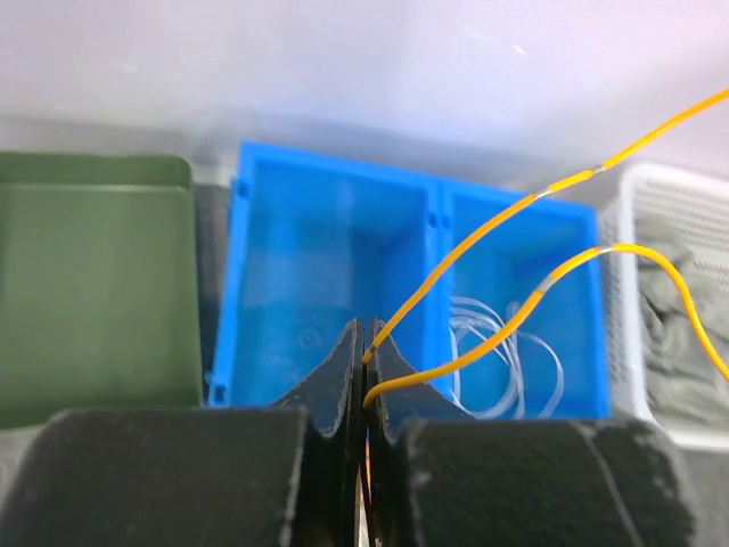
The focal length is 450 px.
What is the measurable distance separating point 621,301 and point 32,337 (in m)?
0.493

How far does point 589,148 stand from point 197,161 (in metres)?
0.372

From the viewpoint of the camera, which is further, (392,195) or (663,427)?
(663,427)

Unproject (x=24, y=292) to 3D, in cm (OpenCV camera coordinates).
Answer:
(-27.3, 1.4, 34.8)

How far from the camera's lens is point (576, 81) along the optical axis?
328 millimetres

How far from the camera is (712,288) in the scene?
477 mm

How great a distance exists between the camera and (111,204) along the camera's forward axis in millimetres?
380

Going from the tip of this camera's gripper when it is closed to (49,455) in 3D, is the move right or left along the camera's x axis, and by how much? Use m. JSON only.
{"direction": "left", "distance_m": 0.021}

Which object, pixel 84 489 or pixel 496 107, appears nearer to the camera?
pixel 84 489

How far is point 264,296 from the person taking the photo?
1.308 ft

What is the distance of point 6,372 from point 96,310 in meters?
0.073

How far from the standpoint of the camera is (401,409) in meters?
0.077

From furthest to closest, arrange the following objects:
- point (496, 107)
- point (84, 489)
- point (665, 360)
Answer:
point (665, 360) > point (496, 107) > point (84, 489)

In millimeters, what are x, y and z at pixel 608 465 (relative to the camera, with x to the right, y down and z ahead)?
(17, 13, 31)

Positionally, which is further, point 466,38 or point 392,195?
point 392,195

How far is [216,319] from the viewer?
38.7 cm

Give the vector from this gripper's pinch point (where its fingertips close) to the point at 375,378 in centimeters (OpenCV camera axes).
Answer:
(0.3, 0.3, -5.6)

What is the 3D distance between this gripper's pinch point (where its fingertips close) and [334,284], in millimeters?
273

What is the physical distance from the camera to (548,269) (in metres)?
0.427

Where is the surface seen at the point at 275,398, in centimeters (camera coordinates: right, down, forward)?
(-8.3, 10.6, 38.4)

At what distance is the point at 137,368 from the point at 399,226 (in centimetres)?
24.7

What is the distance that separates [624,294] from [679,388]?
11.5 centimetres

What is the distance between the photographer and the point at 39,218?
0.361 metres

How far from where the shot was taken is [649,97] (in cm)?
34.7

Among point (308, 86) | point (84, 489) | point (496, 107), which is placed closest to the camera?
point (84, 489)

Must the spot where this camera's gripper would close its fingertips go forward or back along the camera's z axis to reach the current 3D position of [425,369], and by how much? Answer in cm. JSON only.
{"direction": "forward", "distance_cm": 16.7}

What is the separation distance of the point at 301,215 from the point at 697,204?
0.432 metres
